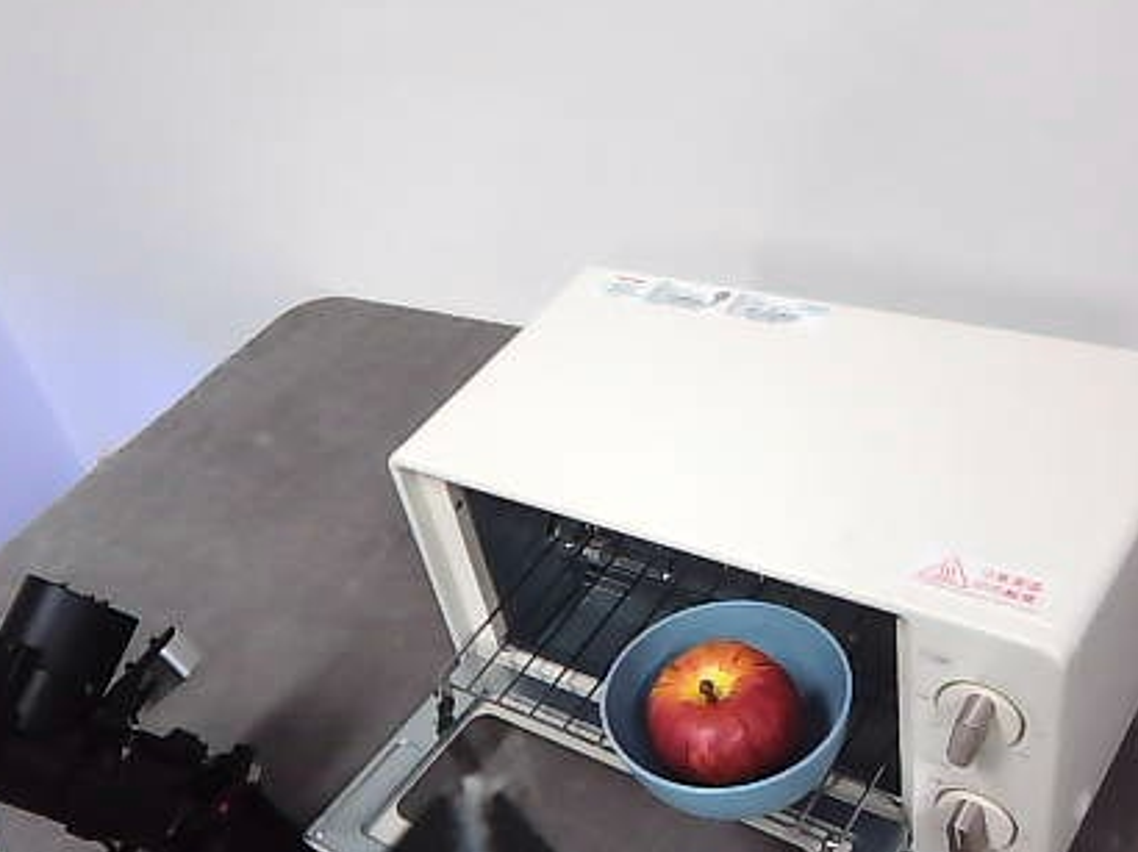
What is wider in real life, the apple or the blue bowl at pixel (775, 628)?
the blue bowl
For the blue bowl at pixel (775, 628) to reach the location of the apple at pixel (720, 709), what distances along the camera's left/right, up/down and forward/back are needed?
3.7 cm left, 3.6 cm down and 4.6 cm back
